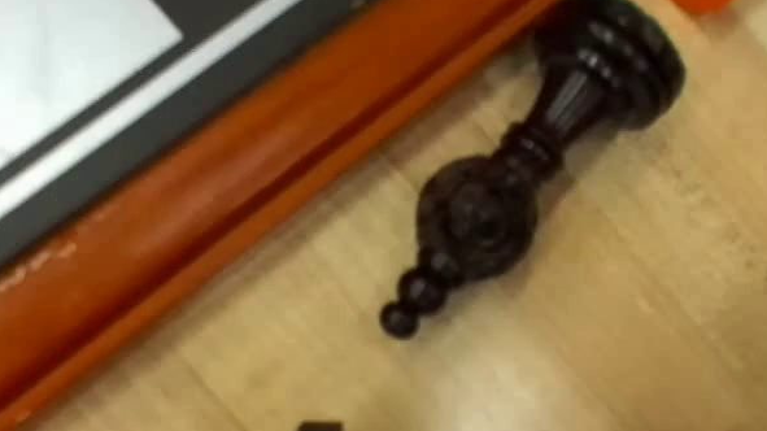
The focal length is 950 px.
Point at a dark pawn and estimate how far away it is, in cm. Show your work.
Location: (606, 53)
Endpoints: (418, 256), (650, 18)
Apparent span = √((650 - 418)² + (256 - 18)²) = 332 px
Real span ≈ 5.6 cm
Distance = focal length · real span / apparent span = 950 · 5.6 / 332 = 16.0 cm
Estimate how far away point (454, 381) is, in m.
0.176
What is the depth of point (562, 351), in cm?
18.1
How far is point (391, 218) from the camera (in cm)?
17.7
